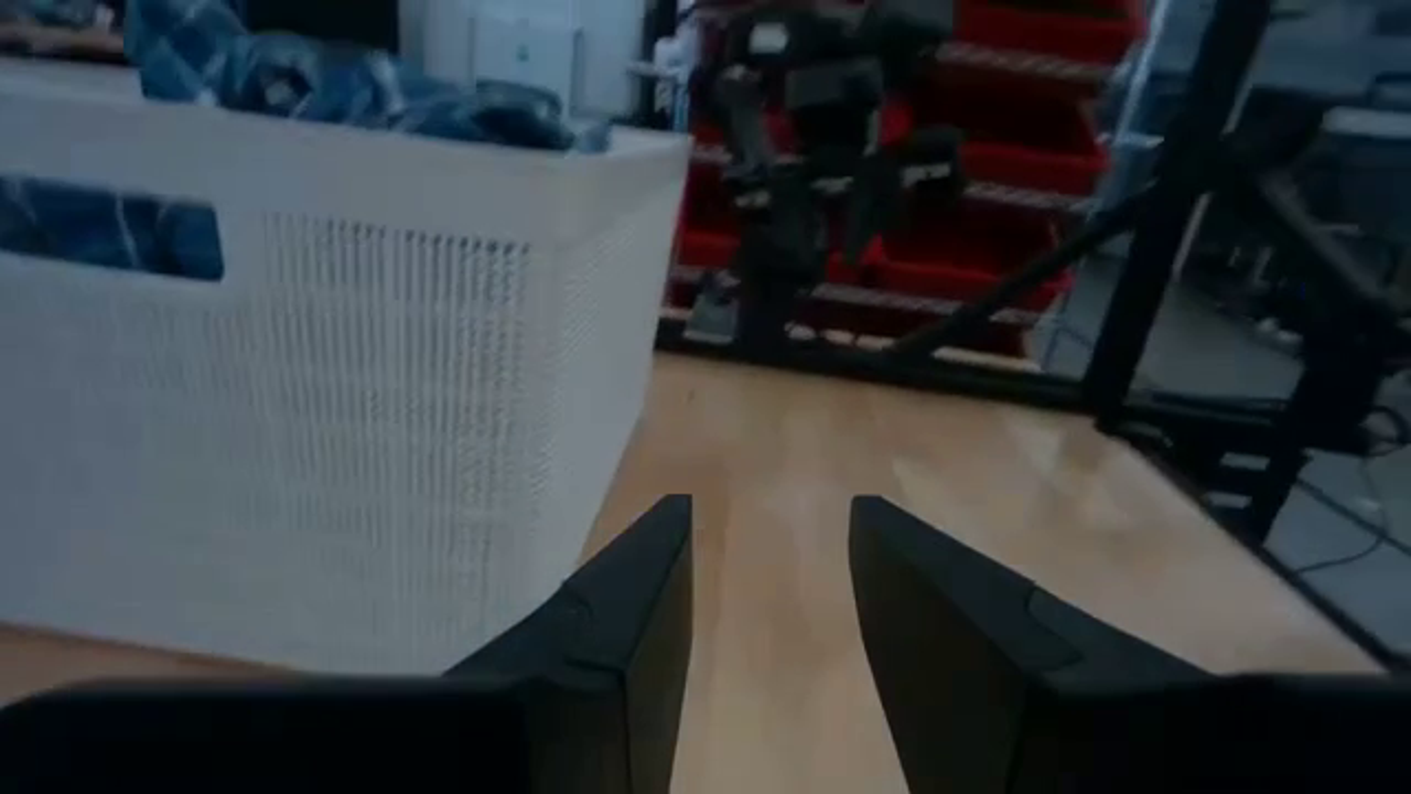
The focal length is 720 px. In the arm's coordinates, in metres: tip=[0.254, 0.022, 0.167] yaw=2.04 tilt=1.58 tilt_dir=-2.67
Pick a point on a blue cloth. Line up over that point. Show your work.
Blue cloth: pixel (208, 65)
Spot straight below the gripper: below the picture
Offset right in the picture ≈ -0.217 m
Offset up in the picture ≈ 0.203 m
Picture right, in the arm's axes = (cos(yaw), sin(yaw)) = (cos(2.04), sin(2.04)) = (-0.452, 0.892)
Picture up, in the arm's axes = (-sin(yaw), cos(yaw)) = (-0.892, -0.452)
Move = offset right × picture right + offset up × picture up = -0.217 × (-0.452, 0.892) + 0.203 × (-0.892, -0.452) = (-0.083, -0.285) m
Goal = tip + move = (0.254, 0.022) + (-0.083, -0.285) = (0.171, -0.263) m
Length of the move = √((-0.083)² + (-0.285)²) = 0.297 m
Already lined up (within 0.02 m)? 0.297 ≥ 0.02, so no
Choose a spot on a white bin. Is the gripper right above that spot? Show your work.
White bin: pixel (316, 437)
Spot straight below the gripper: below the picture
Offset right in the picture ≈ -0.130 m
Offset up in the picture ≈ 0.110 m
Picture right, in the arm's axes = (cos(yaw), sin(yaw)) = (cos(2.04), sin(2.04)) = (-0.452, 0.892)
Picture up, in the arm's axes = (-sin(yaw), cos(yaw)) = (-0.892, -0.452)
Move = offset right × picture right + offset up × picture up = -0.130 × (-0.452, 0.892) + 0.110 × (-0.892, -0.452) = (-0.039, -0.166) m
Goal = tip + move = (0.254, 0.022) + (-0.039, -0.166) = (0.215, -0.144) m
Length of the move = √((-0.039)² + (-0.166)²) = 0.171 m
Lined up (within 0.02 m)? 0.171 ≥ 0.02, so no
